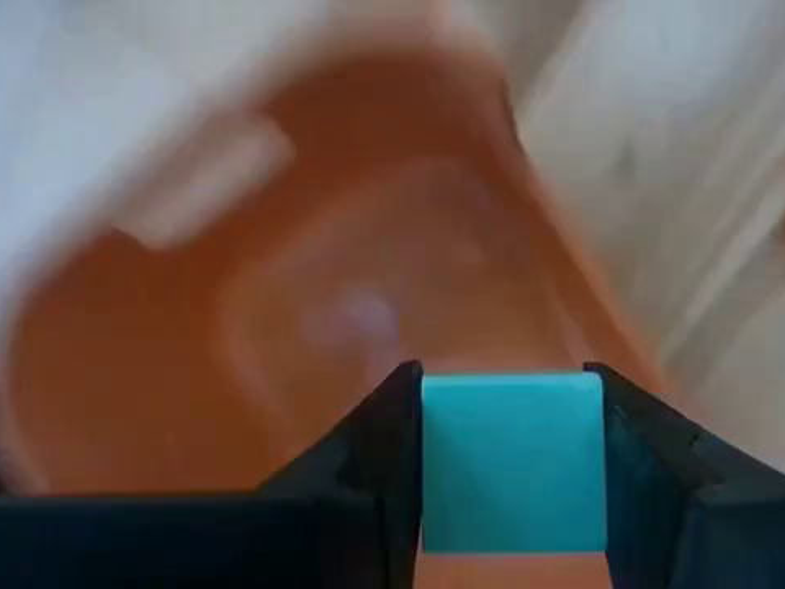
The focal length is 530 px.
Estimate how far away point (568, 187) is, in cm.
17.6
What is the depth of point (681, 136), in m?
0.170
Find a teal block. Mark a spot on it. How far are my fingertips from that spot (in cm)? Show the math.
Where the fingertips would meet: at (503, 392), depth ≈ 11.0 cm
Teal block: at (512, 458), depth ≈ 8.7 cm
Ahead = object depth - fingertip depth = 8.7 - 11.0 = -2.3 cm
Right of the fingertips ≈ -0.1 cm
Down from the fingertips ≈ 0.7 cm
Total distance = sqrt(ahead^2 + right^2 + down^2) = sqrt((-2.3)^2 + (-0.1)^2 + 0.7^2) = 2.4 cm
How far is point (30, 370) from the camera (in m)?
0.212
